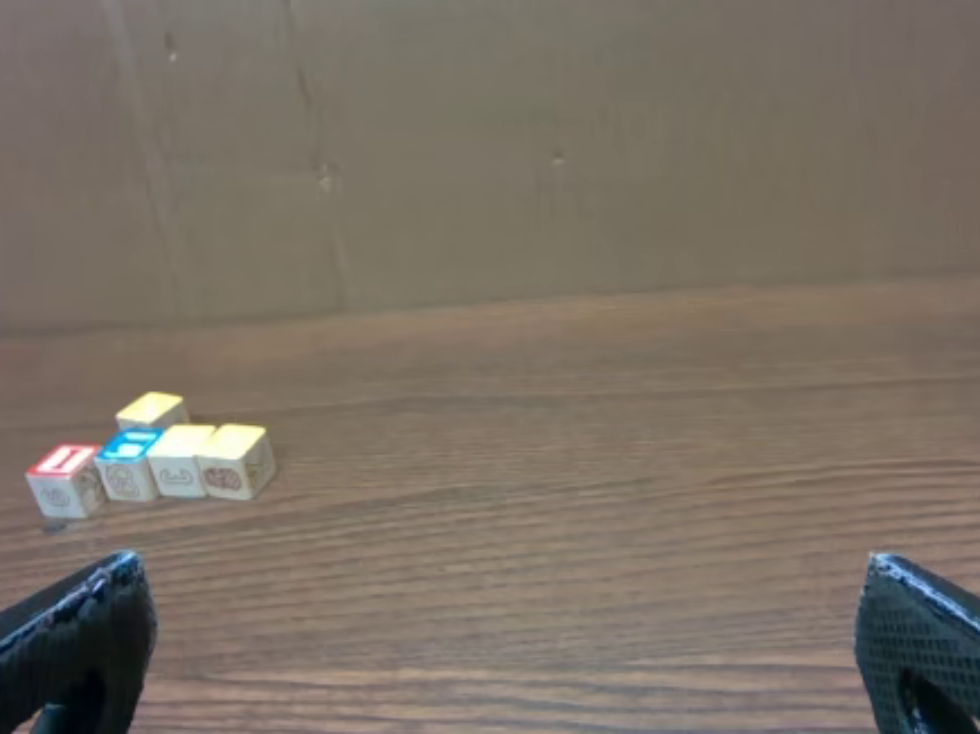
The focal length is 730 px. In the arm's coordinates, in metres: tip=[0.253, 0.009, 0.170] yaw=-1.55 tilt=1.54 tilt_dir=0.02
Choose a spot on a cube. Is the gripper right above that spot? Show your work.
Cube: at (64, 482)
Spot straight below the gripper: below the image
Error right in the image ≈ -0.262 m
Error up in the image ≈ 0.252 m
Image right, in the arm's axes = (cos(yaw), sin(yaw)) = (cos(-1.55), sin(-1.55)) = (0.021, -1.000)
Image up, in the arm's axes = (-sin(yaw), cos(yaw)) = (1.000, 0.021)
Move = error right × image right + error up × image up = -0.262 × (0.021, -1.000) + 0.252 × (1.000, 0.021) = (0.246, 0.267) m
Goal = tip + move = (0.253, 0.009) + (0.246, 0.267) = (0.499, 0.276) m
Length of the move = √(0.246² + 0.267²) = 0.363 m
Lined up (within 0.02 m)? 0.363 ≥ 0.02, so no
